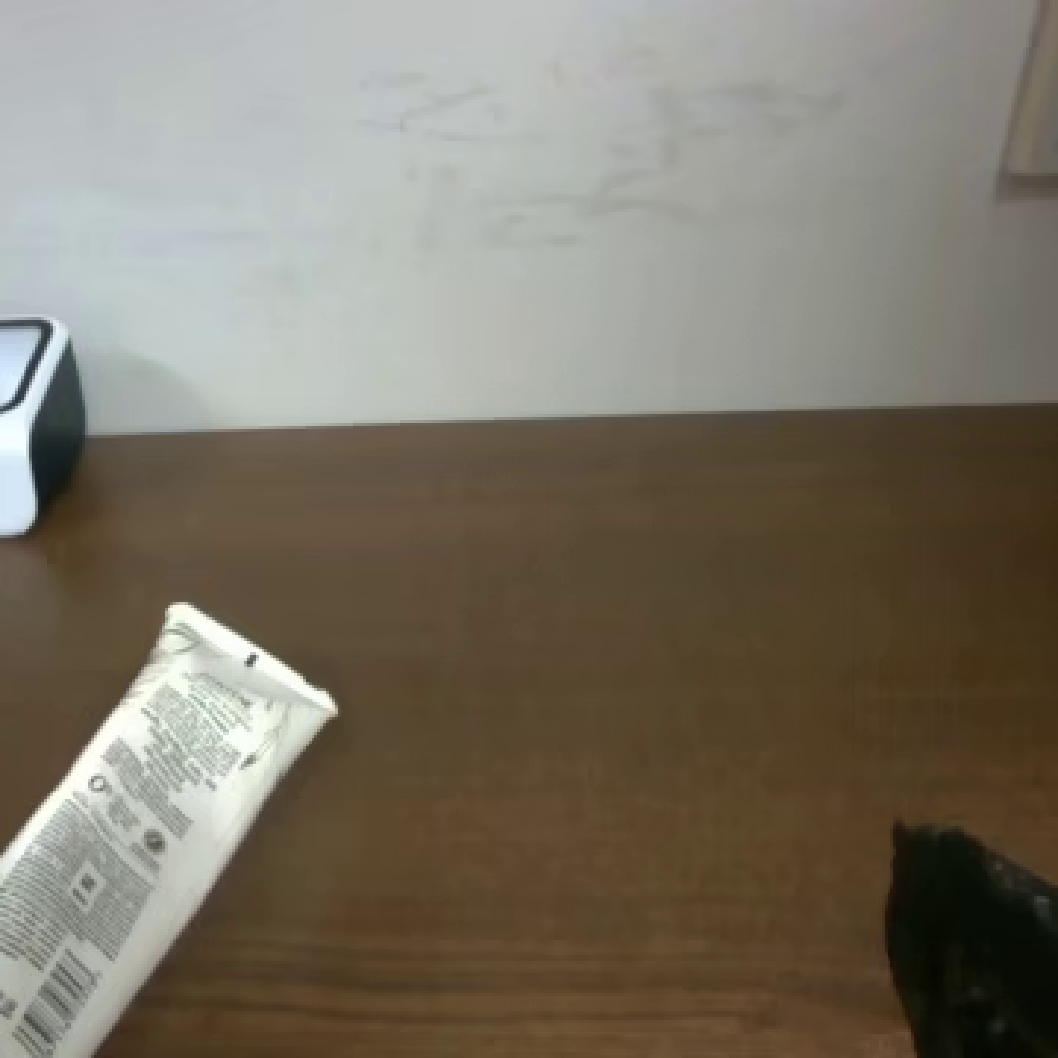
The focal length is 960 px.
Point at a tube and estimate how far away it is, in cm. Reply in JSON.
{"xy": [69, 921], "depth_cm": 25.3}
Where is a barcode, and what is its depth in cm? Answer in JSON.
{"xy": [57, 1003], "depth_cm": 23.9}
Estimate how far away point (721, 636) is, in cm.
41.2
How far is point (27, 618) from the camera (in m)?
0.455
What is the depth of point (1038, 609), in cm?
41.6
